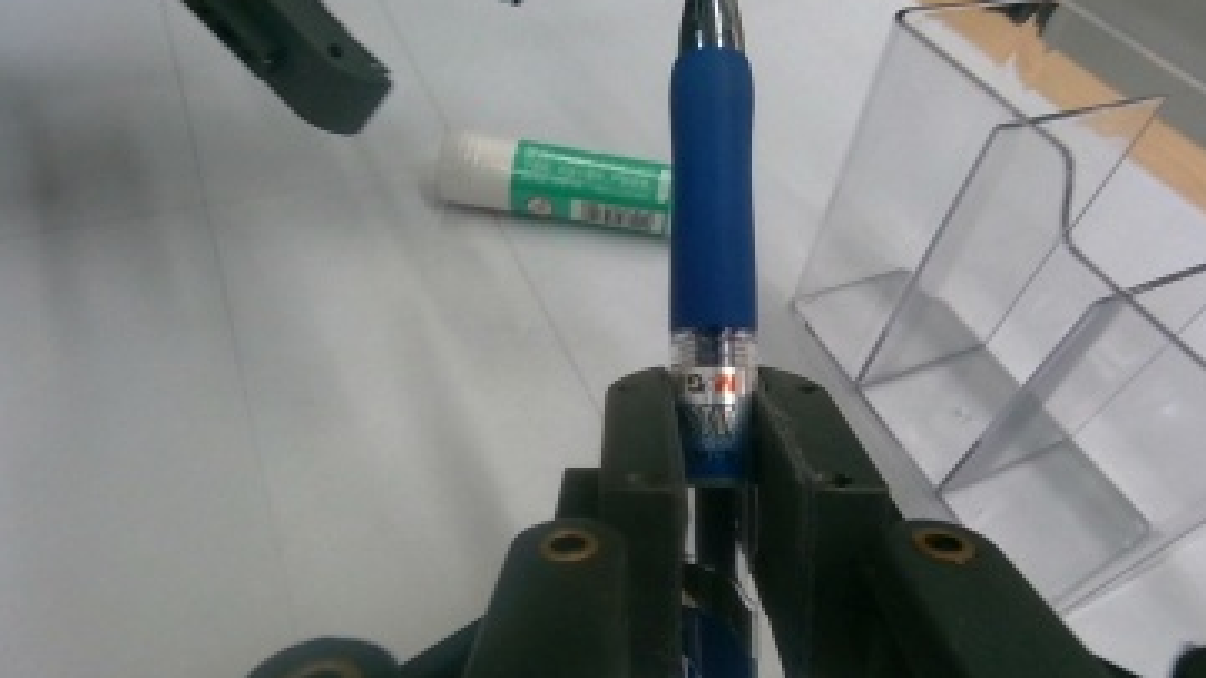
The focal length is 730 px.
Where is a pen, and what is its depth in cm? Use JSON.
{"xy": [713, 235], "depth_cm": 9.8}
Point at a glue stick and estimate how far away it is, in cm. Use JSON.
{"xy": [522, 178], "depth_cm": 24.9}
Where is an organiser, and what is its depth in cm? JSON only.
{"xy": [1077, 288], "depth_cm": 15.1}
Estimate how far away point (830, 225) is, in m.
0.22
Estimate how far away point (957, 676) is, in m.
0.05
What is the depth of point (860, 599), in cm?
7.3
